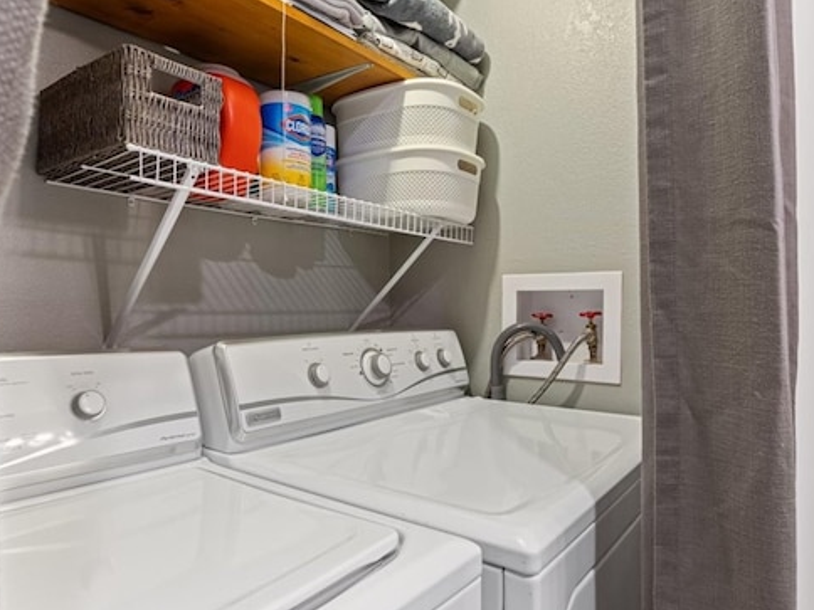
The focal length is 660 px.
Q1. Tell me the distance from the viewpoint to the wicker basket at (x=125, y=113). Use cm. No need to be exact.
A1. It's roughly 90 cm from the lens.

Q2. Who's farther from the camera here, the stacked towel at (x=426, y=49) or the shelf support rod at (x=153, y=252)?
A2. the stacked towel

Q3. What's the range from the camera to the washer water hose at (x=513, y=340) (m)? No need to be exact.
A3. I'd say 1.53 m.

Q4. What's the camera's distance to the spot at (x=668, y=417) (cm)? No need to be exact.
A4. About 81 cm.

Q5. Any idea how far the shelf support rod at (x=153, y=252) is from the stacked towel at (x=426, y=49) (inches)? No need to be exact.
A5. About 29 in.

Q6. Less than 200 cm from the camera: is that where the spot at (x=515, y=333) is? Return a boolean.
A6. True

